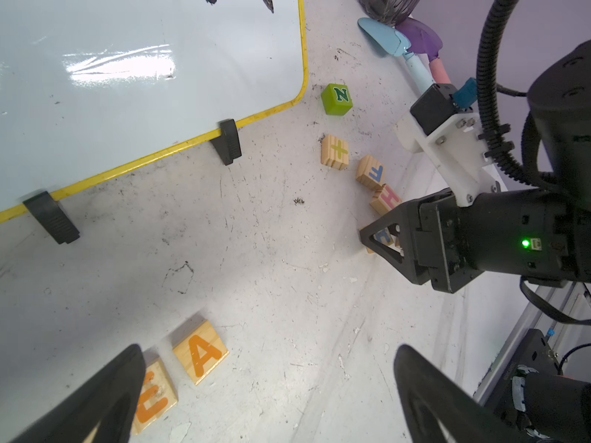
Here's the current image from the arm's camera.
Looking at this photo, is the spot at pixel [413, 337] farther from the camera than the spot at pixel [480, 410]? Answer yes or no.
yes

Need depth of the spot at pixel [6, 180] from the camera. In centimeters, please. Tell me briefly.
Somewhere near 13.1 cm.

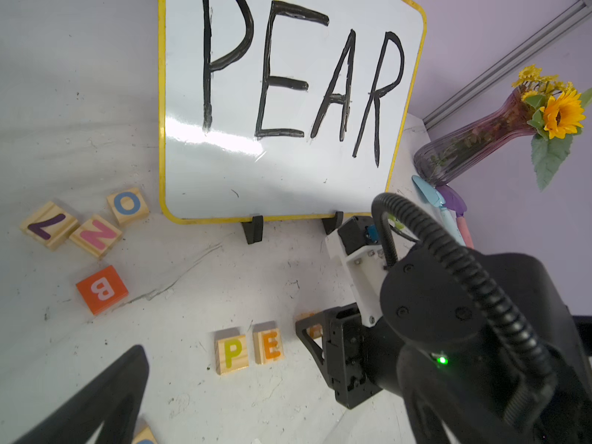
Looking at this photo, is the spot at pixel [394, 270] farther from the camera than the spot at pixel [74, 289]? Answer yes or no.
no

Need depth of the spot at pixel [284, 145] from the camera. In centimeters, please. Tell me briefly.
Somewhere near 30.2 cm.

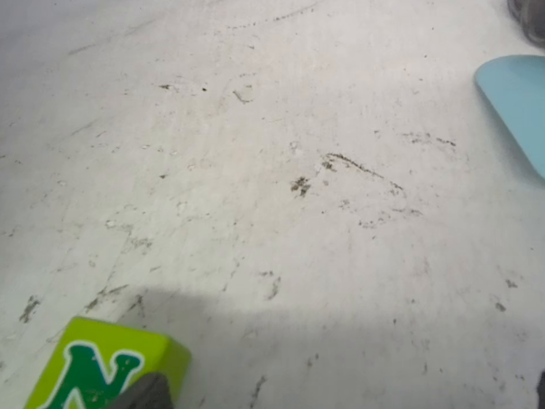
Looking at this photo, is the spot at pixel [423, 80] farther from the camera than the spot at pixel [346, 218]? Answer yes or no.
yes

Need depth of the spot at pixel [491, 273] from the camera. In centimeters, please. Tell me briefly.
Somewhere near 12.4 cm.

